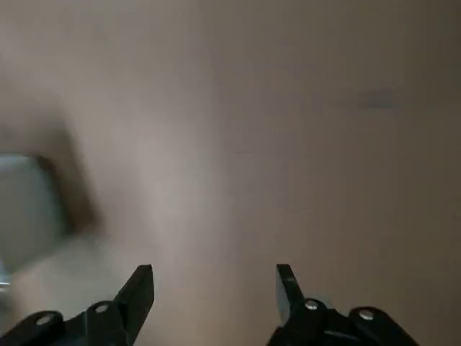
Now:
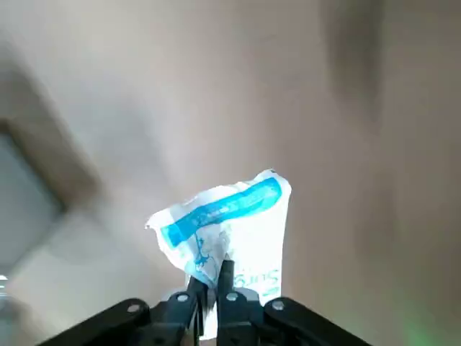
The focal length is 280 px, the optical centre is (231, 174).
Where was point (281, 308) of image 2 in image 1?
on the gripper
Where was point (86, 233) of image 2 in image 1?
[83, 253]
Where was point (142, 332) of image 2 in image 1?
on the gripper
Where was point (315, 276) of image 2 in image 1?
out of view
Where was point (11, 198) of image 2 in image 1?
[33, 215]
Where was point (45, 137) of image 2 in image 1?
[72, 174]
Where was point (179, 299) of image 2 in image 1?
on the gripper
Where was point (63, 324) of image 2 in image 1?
hidden
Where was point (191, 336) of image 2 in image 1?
on the gripper
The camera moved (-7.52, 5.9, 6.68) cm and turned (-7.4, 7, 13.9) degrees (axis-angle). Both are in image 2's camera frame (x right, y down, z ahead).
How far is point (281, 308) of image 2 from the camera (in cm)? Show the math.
Match in image 1: it moves with the camera, so can't triangulate
Depth by eye ≈ 10.0 cm
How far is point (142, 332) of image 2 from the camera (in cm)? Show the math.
Match in image 1: it moves with the camera, so can't triangulate
Depth by eye ≈ 8.4 cm
